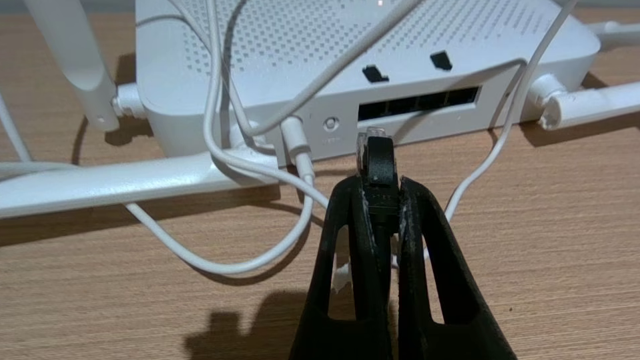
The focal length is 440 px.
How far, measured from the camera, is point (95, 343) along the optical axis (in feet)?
0.473

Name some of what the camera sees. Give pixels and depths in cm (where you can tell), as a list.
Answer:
- ethernet cable (376,158)
- router (344,51): 19.7 cm

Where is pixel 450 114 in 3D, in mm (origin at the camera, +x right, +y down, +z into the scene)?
(60, -30, 199)

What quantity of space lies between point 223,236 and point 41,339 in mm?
69

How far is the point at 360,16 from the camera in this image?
8.65 inches

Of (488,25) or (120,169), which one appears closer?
(120,169)

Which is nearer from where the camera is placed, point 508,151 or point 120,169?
point 120,169

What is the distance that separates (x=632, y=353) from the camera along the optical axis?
5.37 inches

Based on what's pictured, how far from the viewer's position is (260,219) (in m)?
0.181

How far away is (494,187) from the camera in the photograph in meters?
0.192

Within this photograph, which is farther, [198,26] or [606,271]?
[198,26]

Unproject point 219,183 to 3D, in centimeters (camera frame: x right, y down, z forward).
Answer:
(-3.6, 0.2, 15.9)

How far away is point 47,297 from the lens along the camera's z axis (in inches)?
6.17

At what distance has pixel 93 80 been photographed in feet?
0.553

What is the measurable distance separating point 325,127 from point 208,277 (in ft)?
0.252

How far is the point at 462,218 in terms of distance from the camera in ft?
0.591

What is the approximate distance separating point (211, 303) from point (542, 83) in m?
0.170

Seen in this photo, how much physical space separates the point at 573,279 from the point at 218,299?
0.134 metres
